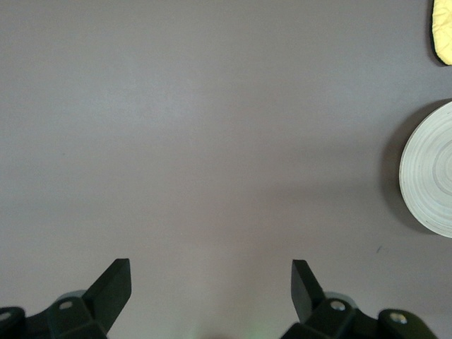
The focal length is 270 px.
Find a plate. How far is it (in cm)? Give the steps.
Position in the image: (431, 177)
Opposite edges: (425, 118), (425, 227)
Size in pixels = 227 - 118 = 109 px
Real size ≈ 23.6 cm
Distance = focal length × real size / size in pixels = 270 × 23.6 / 109 = 58.5 cm
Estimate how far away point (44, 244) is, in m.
0.651
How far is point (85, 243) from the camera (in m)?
0.648
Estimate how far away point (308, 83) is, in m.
0.570
